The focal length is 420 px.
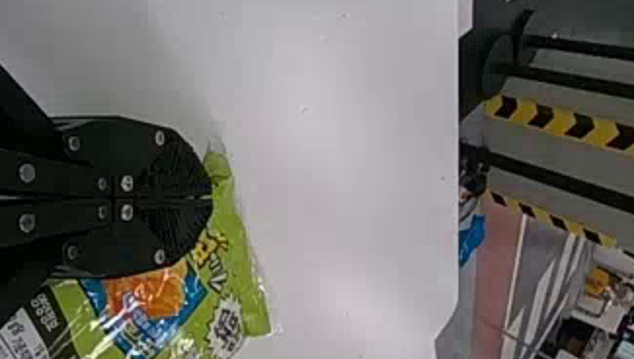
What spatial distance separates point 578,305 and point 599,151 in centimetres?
887.5

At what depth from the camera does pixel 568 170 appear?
2135 mm

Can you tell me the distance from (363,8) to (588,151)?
2.18 metres

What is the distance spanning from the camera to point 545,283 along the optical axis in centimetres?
582.6

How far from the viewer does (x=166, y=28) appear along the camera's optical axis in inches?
8.27

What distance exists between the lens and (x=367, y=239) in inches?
15.92

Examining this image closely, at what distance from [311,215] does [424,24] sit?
0.18 meters

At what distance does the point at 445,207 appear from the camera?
50.6 cm

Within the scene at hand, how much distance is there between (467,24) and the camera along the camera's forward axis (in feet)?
6.15

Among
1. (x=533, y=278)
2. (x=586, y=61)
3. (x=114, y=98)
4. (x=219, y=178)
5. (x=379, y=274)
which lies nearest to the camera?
(x=114, y=98)

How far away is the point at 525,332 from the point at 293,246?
23.258ft

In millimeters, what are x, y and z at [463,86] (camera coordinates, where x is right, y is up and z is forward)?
(717, 453, 2043)

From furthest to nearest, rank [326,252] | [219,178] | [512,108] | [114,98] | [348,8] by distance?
[512,108], [326,252], [348,8], [219,178], [114,98]

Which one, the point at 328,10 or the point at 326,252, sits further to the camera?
the point at 326,252

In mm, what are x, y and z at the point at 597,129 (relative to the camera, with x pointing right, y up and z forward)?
(1321, 235, 1907)

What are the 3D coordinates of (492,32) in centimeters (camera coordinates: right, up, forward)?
(87.3, 73.1, 207.0)

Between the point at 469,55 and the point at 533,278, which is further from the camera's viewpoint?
the point at 533,278

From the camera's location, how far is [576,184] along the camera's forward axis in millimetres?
1301

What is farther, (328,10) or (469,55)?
(469,55)

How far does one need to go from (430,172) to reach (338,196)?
0.473 feet

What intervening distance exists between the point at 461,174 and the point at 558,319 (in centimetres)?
826.1

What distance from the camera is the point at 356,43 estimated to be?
302 millimetres

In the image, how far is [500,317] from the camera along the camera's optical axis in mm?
4531
